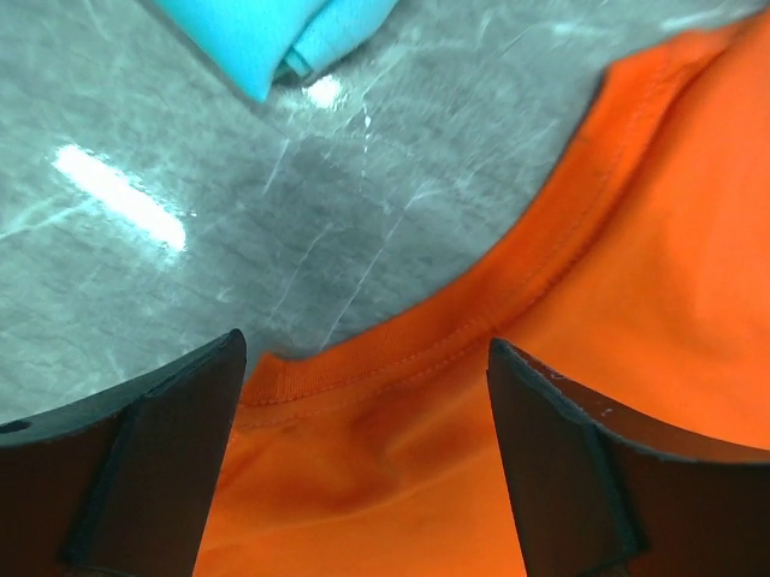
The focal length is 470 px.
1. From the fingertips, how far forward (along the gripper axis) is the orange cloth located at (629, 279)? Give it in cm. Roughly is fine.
4
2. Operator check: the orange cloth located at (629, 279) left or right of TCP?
right
